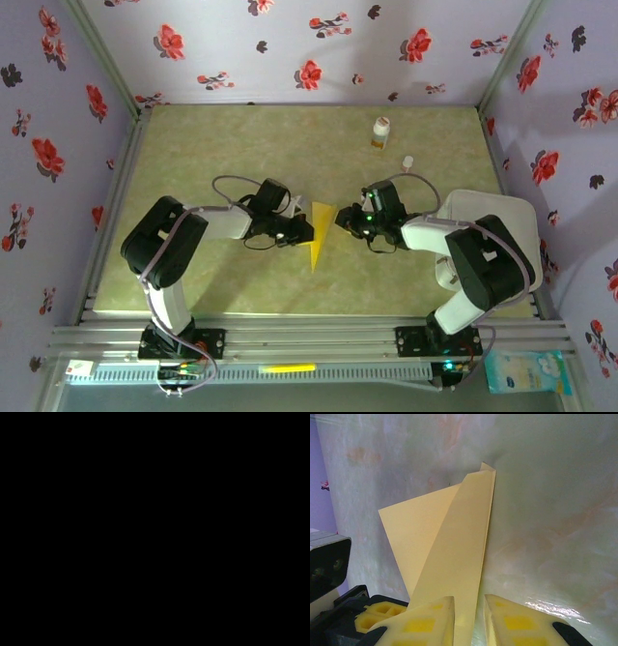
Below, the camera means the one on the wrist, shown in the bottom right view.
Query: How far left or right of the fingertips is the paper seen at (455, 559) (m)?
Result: Left 0.009 m
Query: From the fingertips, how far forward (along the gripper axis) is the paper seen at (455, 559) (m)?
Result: 0.047 m
